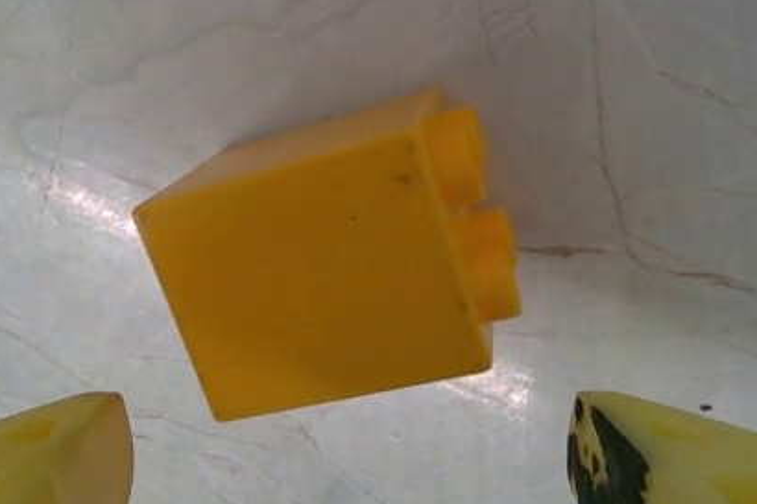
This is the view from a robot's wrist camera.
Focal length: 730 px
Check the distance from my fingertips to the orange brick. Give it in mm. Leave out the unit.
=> 24
